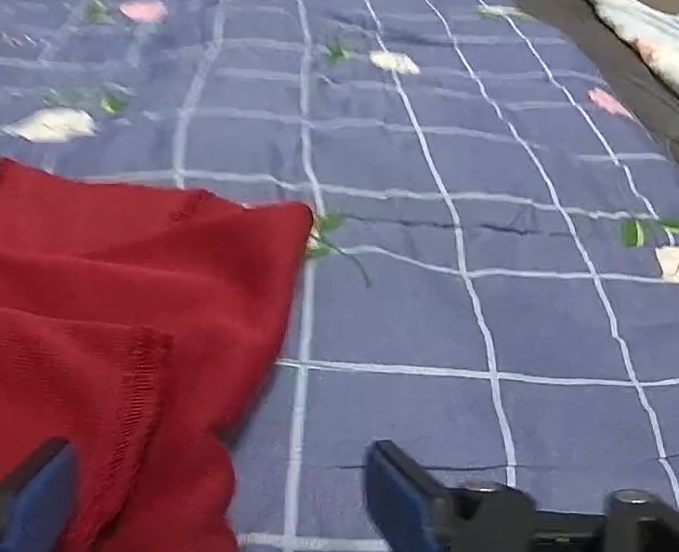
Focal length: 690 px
In three-dimensional space, how far apart are the spot at (x=445, y=274) and the checked quilt at (x=492, y=298)?
About 0.02 meters.
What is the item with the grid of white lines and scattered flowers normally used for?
It is normally used to cover a bed.
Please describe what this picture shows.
The picture shows a piece of red cloth lying on a blue bed covering with white grid lines and a floral pattern, with parts of a gripper visible along the bottom edge.
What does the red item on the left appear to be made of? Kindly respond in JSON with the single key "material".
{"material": "fabric"}
What distance separates the checked quilt at (x=492, y=298) from the camera?
0.29 meters.
